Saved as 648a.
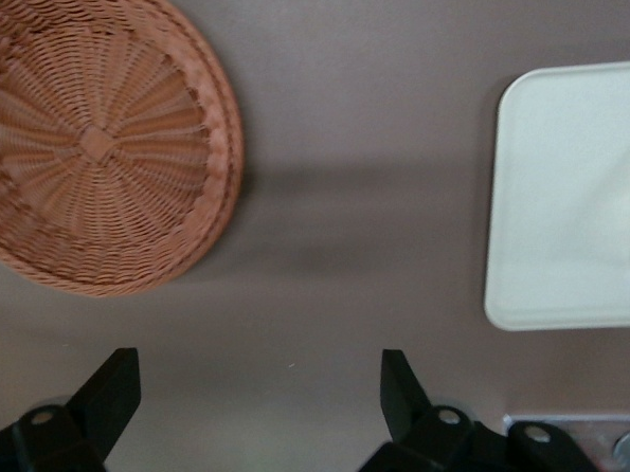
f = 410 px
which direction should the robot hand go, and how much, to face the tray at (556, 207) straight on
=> right: 0.27 m; up: 0.03 m
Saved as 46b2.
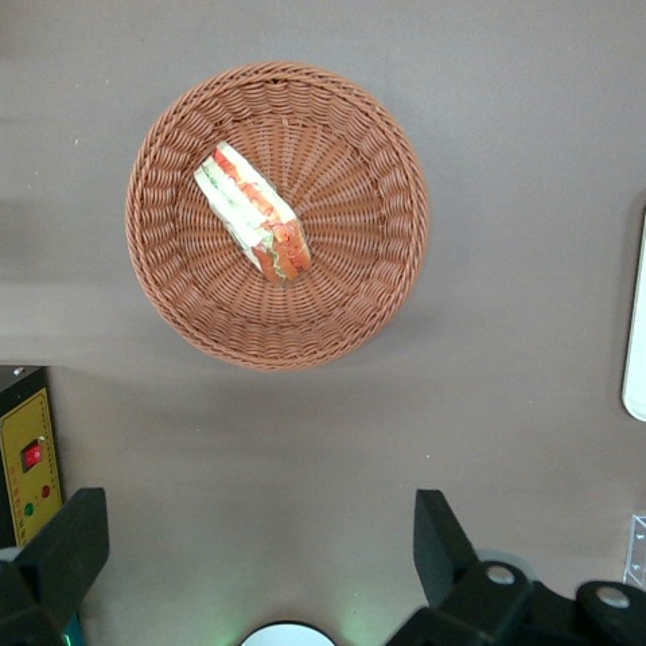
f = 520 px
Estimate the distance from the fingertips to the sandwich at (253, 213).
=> around 0.32 m
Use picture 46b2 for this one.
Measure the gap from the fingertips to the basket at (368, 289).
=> around 0.40 m
